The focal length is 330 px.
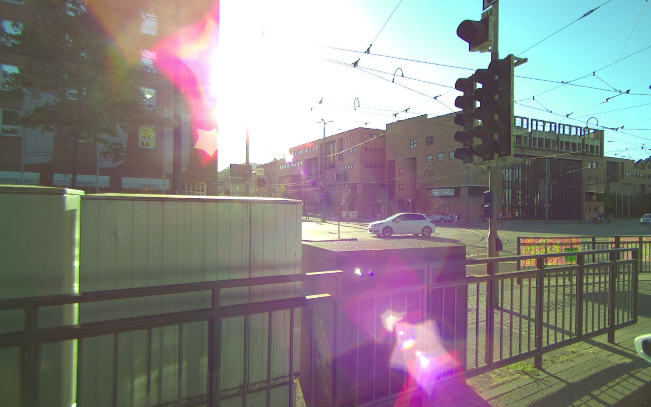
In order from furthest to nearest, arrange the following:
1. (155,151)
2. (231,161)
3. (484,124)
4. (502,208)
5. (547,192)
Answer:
1. (502,208)
2. (547,192)
3. (231,161)
4. (155,151)
5. (484,124)

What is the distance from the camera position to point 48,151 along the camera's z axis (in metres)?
18.4

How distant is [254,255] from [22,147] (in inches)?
656

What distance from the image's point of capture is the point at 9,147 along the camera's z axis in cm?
2142

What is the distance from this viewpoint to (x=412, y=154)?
238 feet

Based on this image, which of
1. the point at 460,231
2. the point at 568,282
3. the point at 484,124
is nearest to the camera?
the point at 484,124

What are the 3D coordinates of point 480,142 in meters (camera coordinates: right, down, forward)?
(2.27, -0.91, 4.96)

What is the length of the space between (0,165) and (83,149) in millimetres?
4501

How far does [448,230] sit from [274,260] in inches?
709

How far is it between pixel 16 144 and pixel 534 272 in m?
29.1

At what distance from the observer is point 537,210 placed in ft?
214

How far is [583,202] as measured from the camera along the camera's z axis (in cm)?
7460

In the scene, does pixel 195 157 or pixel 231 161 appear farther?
pixel 231 161

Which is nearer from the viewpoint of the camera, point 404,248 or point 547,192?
point 404,248

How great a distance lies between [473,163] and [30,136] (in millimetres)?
22872

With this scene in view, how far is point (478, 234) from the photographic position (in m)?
21.5

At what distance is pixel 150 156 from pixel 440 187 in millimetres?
54659

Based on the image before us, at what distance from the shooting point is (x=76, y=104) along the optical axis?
12.4 meters

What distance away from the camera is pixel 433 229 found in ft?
69.7

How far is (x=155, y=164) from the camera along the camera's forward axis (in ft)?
83.6

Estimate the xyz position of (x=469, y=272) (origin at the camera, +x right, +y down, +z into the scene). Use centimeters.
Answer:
(360, 162, 852)

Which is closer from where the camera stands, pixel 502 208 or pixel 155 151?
pixel 155 151

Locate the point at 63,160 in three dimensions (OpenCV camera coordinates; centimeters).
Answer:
(-1804, -297, 2274)
